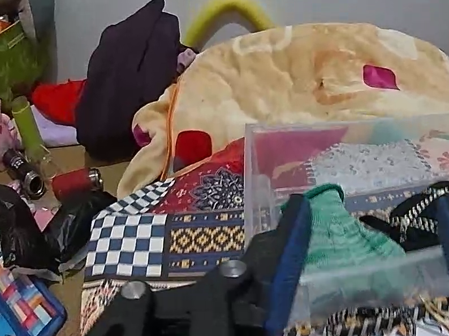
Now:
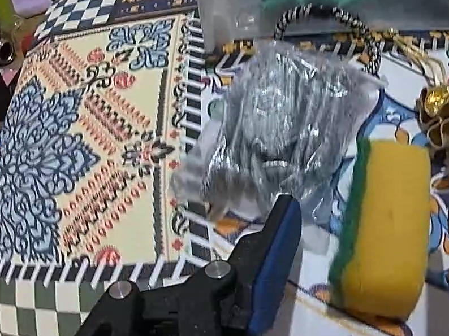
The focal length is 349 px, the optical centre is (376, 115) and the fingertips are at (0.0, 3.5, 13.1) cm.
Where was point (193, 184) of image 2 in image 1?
out of view
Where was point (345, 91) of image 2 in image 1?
out of view
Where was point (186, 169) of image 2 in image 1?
out of view
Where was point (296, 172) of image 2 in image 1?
out of view
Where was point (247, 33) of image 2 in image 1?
[301, 320]
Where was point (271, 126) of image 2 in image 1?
out of view
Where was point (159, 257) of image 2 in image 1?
out of view
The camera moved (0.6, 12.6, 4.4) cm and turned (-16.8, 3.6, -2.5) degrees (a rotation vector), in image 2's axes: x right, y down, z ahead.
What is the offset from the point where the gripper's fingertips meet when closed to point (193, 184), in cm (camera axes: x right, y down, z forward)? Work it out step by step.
In image 1: out of view, so can't triangulate
Depth ≈ 12.7 cm
Right of the camera ≈ -7.5 cm
Down from the camera ≈ 2.9 cm
Offset = (right, down, depth) - fingertips = (-7.5, 2.9, 12.7) - (0.0, 3.5, 13.1) = (-7.5, -0.6, -0.4) cm
If I closed now, would that point be between the fingertips? no
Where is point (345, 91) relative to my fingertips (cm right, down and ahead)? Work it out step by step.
In image 1: out of view, so can't triangulate
Depth ≈ 17.3 cm
Right of the camera = (x - centre x) × depth / focal length = (345 - 376) × 17.3 / 349 = -1.5 cm
Down from the camera = (y - centre y) × depth / focal length = (91 - 115) × 17.3 / 349 = -1.2 cm
Offset = (right, down, depth) - fingertips = (-1.5, -1.2, 17.3) - (0.0, 3.5, 13.1) = (-1.5, -4.7, 4.2) cm
If I closed now, would that point be between the fingertips? no
